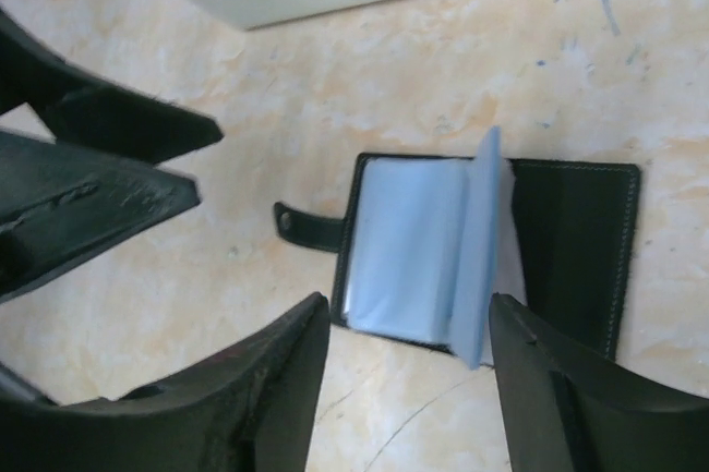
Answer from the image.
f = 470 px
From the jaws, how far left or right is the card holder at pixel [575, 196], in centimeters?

Looks like 8 cm right.

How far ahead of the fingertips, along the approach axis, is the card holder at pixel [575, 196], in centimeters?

8 cm along the approach axis.

